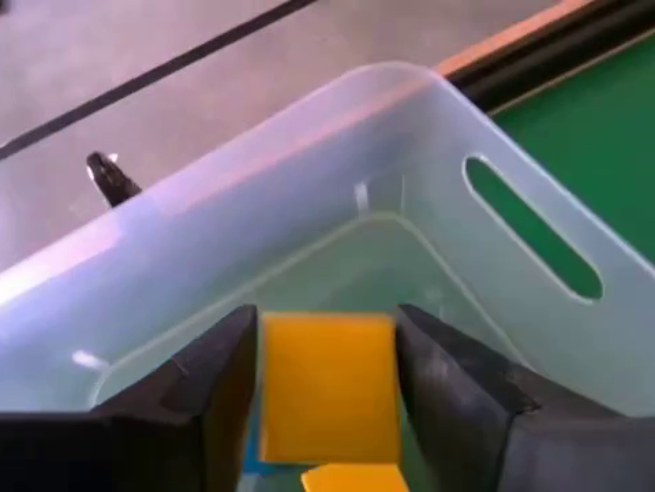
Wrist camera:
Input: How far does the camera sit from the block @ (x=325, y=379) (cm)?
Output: 9.2
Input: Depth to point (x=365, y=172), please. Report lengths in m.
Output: 0.221
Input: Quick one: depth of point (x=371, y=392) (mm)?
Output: 91
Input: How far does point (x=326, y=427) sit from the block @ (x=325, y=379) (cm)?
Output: 0.9
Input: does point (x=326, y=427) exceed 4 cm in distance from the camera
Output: yes
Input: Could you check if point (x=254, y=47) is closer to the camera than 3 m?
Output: yes
